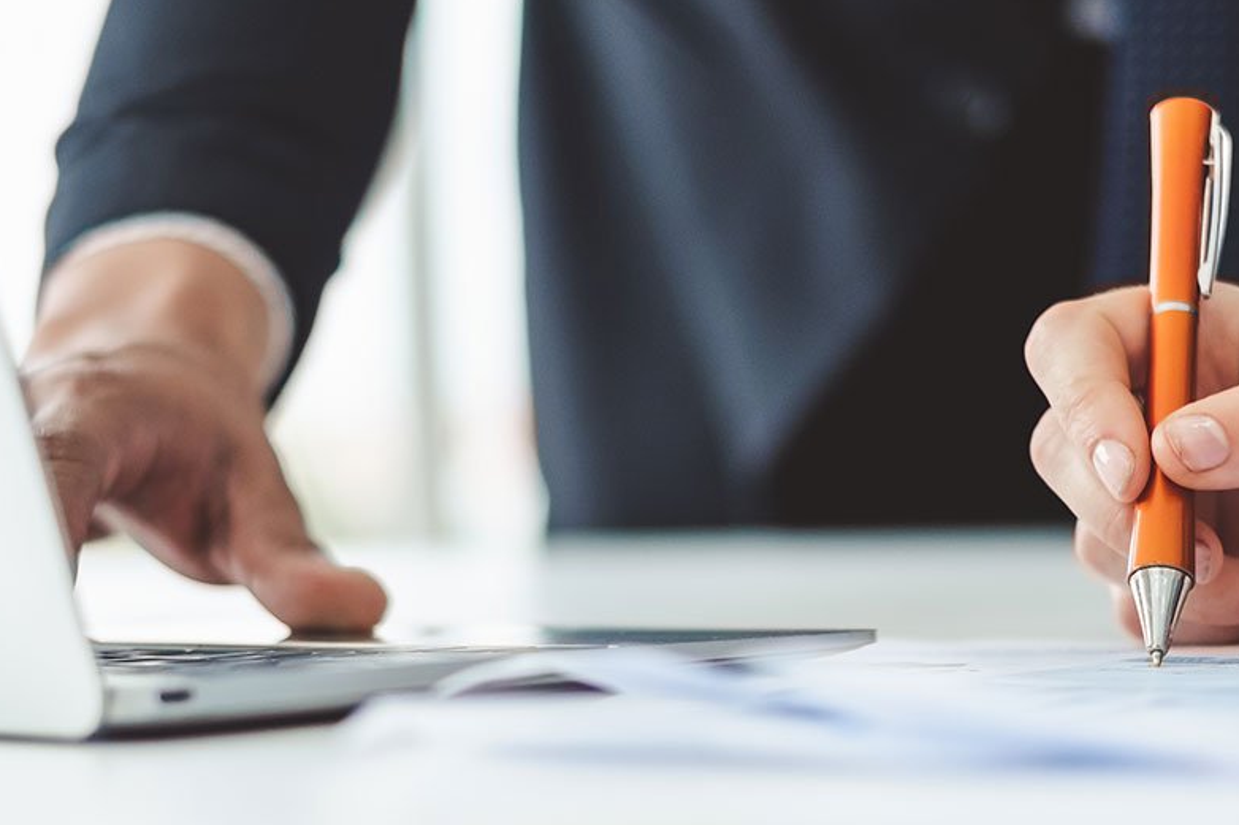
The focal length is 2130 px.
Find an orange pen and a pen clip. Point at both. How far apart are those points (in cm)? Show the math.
Orange pen: pixel (1176, 342), depth: about 46.6 cm
Pen clip: pixel (1214, 205), depth: about 48.2 cm
Difference in the image plane: about 3.5 cm
Depth difference = 48.2 - 46.6 = 1.6 cm
Total distance = sqrt(difference in the image plane^2 + depth difference^2) = sqrt(3.5^2 + 1.6^2) = 3.8 cm
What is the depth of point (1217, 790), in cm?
29.2
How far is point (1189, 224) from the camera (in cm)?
47.5
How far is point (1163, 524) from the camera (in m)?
0.439
